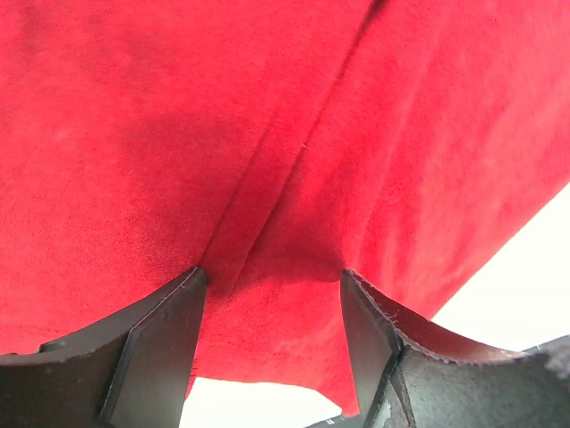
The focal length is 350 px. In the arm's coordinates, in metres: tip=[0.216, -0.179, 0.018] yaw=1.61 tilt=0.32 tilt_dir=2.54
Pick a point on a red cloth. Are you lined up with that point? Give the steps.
Red cloth: at (273, 144)
Where the gripper would land: (270, 271)
Error right in the image ≈ 0.003 m
Error up in the image ≈ 0.055 m
Image right, in the arm's axes = (cos(yaw), sin(yaw)) = (cos(1.61), sin(1.61)) = (-0.039, 0.999)
Image up, in the arm's axes = (-sin(yaw), cos(yaw)) = (-0.999, -0.039)
Move = error right * image right + error up * image up = 0.003 * (-0.039, 0.999) + 0.055 * (-0.999, -0.039) = (-0.055, 0.001) m
New position = tip + move = (0.216, -0.179) + (-0.055, 0.001) = (0.161, -0.178) m
Length of the move = sqrt((-0.055)^2 + 0.001^2) = 0.055 m
Lined up (within 0.02 m)? 0.055 >= 0.02, so no
